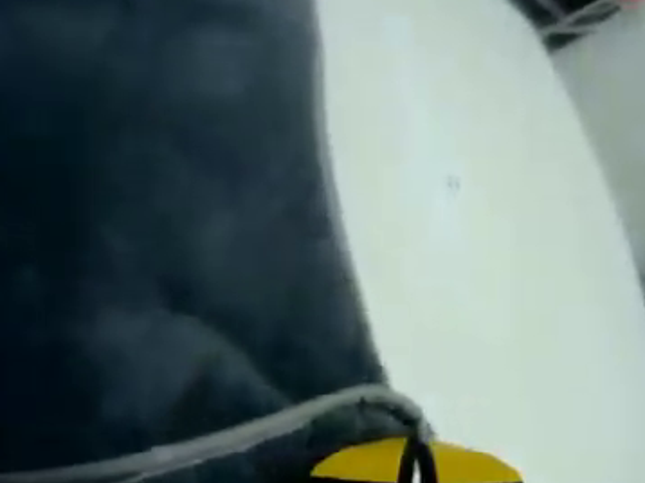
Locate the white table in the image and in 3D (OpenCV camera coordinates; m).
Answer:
(490, 287), at (0.128, 0.035, 0.271)

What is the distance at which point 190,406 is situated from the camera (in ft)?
0.44

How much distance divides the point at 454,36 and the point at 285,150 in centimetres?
35.6

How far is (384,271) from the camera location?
0.725 ft

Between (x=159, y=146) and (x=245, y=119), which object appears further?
(x=245, y=119)

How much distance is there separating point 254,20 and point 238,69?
0.177 ft

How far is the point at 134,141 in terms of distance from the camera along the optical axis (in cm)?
16.5

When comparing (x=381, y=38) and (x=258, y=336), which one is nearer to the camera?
(x=258, y=336)

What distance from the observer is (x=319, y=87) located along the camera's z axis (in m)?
0.25

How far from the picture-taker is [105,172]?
153mm

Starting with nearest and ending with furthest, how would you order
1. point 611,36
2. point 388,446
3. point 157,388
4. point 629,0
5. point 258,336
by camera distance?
1. point 388,446
2. point 157,388
3. point 258,336
4. point 629,0
5. point 611,36

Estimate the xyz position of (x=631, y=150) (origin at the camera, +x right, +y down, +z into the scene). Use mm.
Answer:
(1891, -631, 1788)

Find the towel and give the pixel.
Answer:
[76,197]

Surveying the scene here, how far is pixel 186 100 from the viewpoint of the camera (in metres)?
0.19

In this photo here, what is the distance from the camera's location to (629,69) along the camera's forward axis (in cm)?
172.8

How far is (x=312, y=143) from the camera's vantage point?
0.22 meters

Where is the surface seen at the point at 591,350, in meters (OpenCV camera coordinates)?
(0.295, 0.121, 0.337)

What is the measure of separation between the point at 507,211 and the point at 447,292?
0.14 m

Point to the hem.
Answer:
[154, 458]

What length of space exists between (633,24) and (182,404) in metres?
2.99
